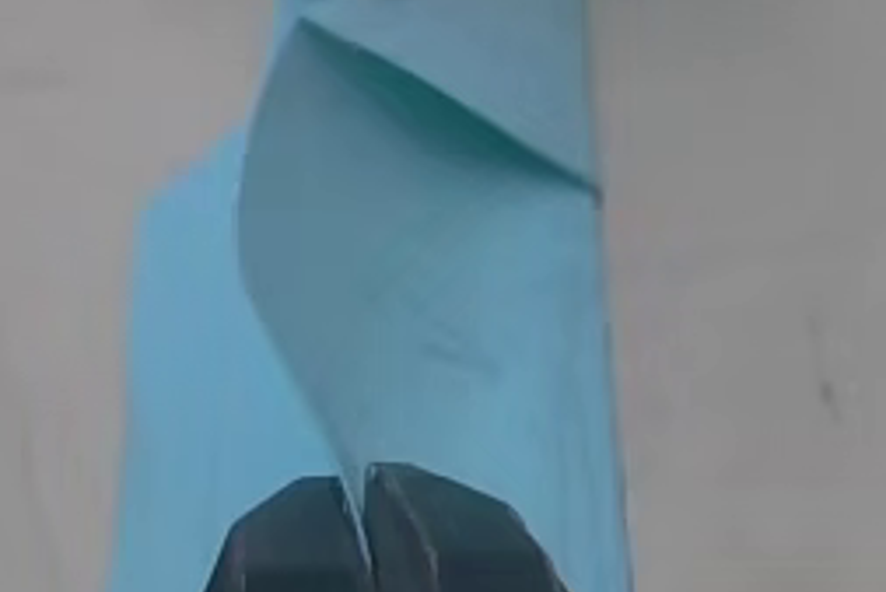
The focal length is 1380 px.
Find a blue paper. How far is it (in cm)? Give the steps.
Pixel: (372, 271)
Edges: (130, 368), (609, 329)
Size in pixels = sqrt((609 - 130)^2 + (368 - 329)^2) = 481 px
Physical size: about 4.3 cm
Depth = focal length * physical size / size in pixels = 1380 * 4.3 / 481 = 12.3 cm
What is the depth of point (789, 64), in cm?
13.4
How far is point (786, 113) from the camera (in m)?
0.131
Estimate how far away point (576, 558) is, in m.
0.109
